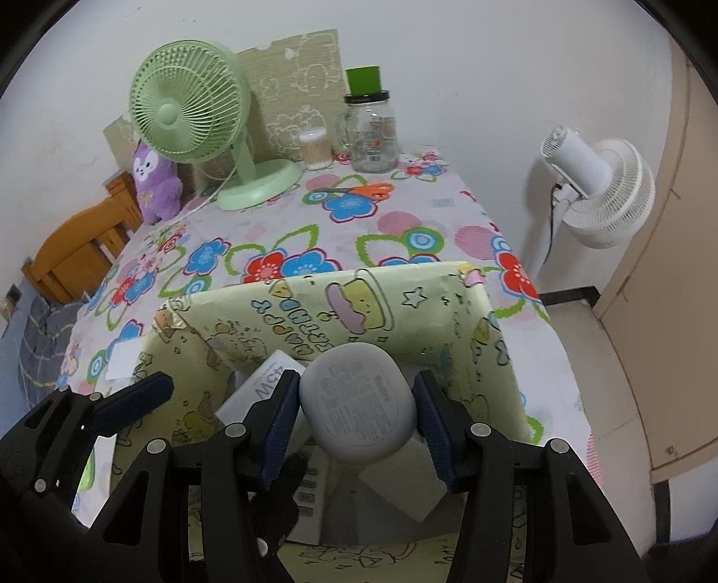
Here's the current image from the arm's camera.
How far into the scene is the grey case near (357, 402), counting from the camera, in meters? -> 0.104 m.
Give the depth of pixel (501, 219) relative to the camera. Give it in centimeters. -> 68.2 cm.
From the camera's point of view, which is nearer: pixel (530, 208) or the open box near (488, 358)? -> The open box near (488, 358).
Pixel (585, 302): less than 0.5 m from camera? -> Nope.
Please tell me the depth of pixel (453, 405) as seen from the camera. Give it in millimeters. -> 92 mm.
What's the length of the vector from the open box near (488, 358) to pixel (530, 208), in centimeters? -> 75.9 cm.
